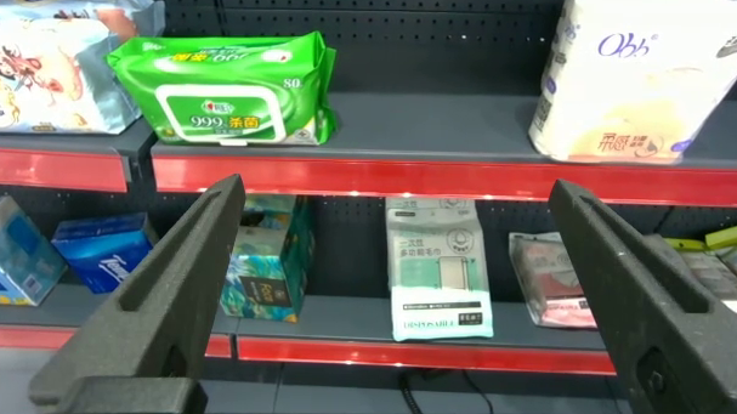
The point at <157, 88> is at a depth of 367mm.
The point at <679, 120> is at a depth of 383mm.
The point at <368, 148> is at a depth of 424mm.
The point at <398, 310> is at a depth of 674mm.
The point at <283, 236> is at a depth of 606mm.
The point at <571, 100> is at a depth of 381mm.
